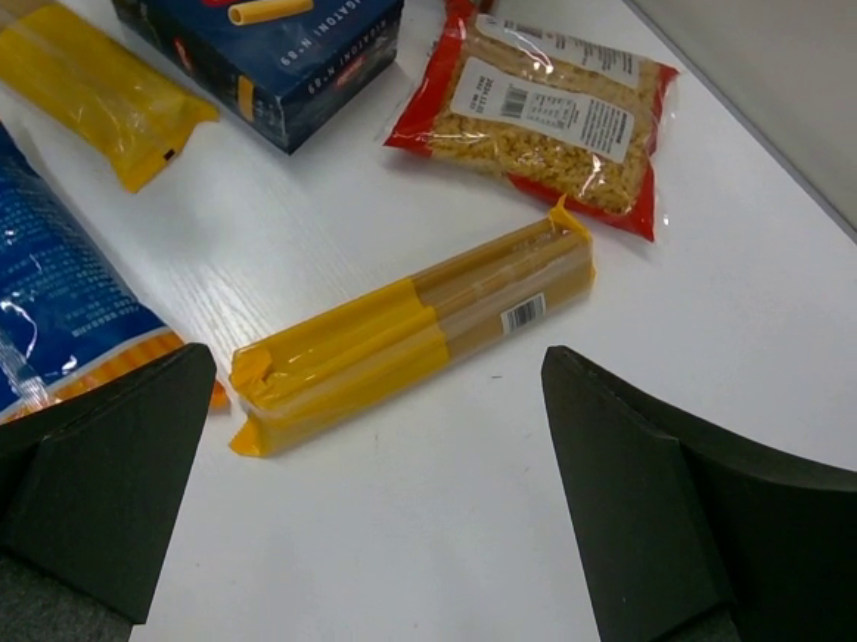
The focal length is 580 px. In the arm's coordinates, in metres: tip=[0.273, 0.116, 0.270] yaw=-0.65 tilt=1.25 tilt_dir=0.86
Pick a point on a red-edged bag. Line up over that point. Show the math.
Red-edged bag: at (547, 111)
Spot straight below the gripper: (329, 452)
Offset right in the picture: about 0.153 m
Offset up in the picture: about 0.251 m
Picture right, in the arm's axes = (cos(yaw), sin(yaw)) = (cos(-0.65), sin(-0.65)) = (0.796, -0.605)
Picture up, in the arm's axes = (-sin(yaw), cos(yaw)) = (0.605, 0.796)
Move = offset right * picture right + offset up * picture up = 0.153 * (0.796, -0.605) + 0.251 * (0.605, 0.796) = (0.274, 0.107) m
New position = tip + move = (0.273, 0.116) + (0.274, 0.107) = (0.547, 0.223) m
Distance to move = sqrt(0.274^2 + 0.107^2) = 0.294 m
Already lined up (within 0.02 m)? 0.294 >= 0.02, so no
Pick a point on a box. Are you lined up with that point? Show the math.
Box: at (282, 22)
Spot straight below the gripper: (329, 452)
Offset right in the picture: about -0.051 m
Offset up in the picture: about 0.289 m
Picture right, in the arm's axes = (cos(yaw), sin(yaw)) = (cos(-0.65), sin(-0.65)) = (0.796, -0.605)
Picture up, in the arm's axes = (-sin(yaw), cos(yaw)) = (0.605, 0.796)
Move = offset right * picture right + offset up * picture up = -0.051 * (0.796, -0.605) + 0.289 * (0.605, 0.796) = (0.134, 0.261) m
New position = tip + move = (0.273, 0.116) + (0.134, 0.261) = (0.407, 0.377) m
Distance to move = sqrt(0.134^2 + 0.261^2) = 0.293 m
Lined up (within 0.02 m)? 0.293 >= 0.02, so no
